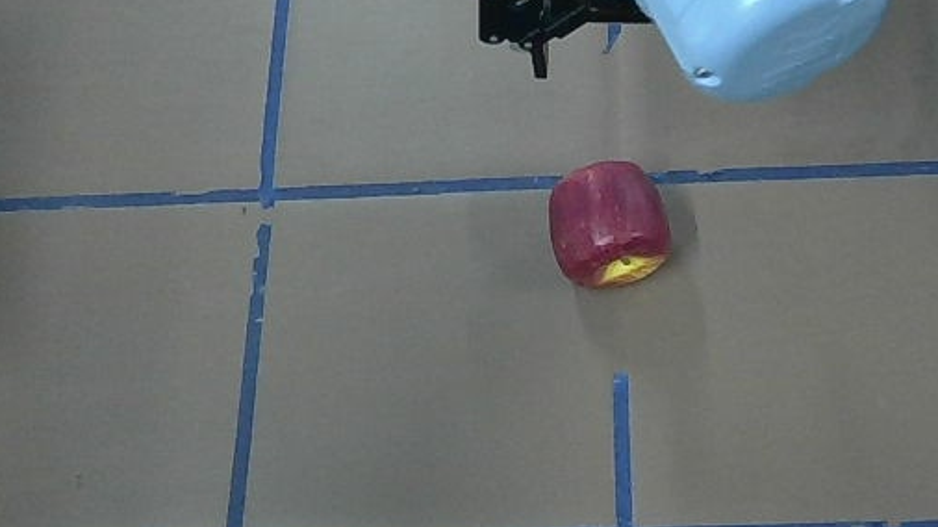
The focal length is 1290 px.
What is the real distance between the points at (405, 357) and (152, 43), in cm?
31.6
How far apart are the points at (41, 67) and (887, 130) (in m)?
0.610
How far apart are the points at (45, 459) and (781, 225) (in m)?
0.499
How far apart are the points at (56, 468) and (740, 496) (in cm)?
43.3
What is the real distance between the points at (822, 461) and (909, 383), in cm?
7.6
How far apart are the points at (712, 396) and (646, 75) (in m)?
0.235
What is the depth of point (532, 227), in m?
0.868
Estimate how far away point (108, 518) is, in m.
0.806
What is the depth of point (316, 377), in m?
0.837
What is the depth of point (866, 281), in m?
0.844
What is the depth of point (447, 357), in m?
0.837
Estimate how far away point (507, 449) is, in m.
0.806
